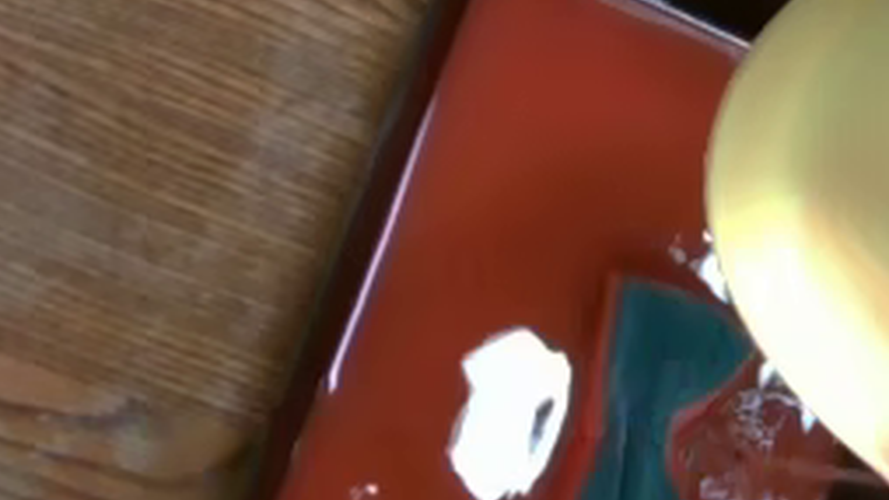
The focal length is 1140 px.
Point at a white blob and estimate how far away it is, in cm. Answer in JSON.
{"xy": [516, 410], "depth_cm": 36.4}
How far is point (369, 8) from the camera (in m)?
0.365
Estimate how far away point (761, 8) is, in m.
0.367
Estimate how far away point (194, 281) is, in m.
0.353
